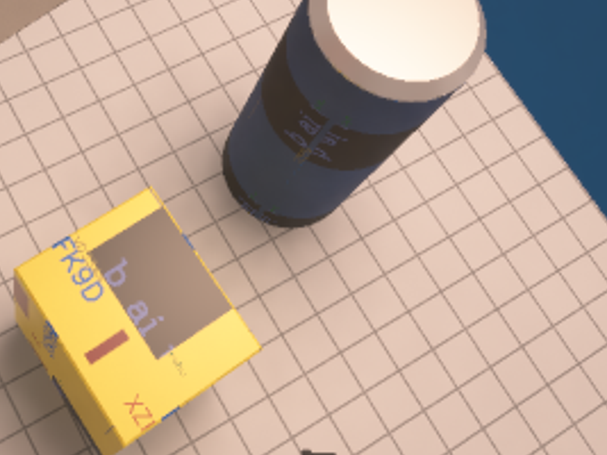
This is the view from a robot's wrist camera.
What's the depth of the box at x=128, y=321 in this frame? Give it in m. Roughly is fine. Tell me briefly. Somewhere near 0.27 m.
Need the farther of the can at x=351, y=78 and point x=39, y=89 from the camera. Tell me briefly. Point x=39, y=89 is deeper.
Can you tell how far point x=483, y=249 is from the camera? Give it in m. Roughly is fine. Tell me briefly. 0.40 m or so.
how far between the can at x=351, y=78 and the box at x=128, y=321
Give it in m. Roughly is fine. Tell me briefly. About 0.10 m, straight-line.
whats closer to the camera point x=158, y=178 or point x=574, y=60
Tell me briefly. Point x=158, y=178.
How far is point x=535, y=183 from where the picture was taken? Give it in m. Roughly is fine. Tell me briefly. The depth is 0.42 m.
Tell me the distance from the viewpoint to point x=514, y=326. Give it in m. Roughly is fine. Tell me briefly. It's roughly 0.40 m from the lens.
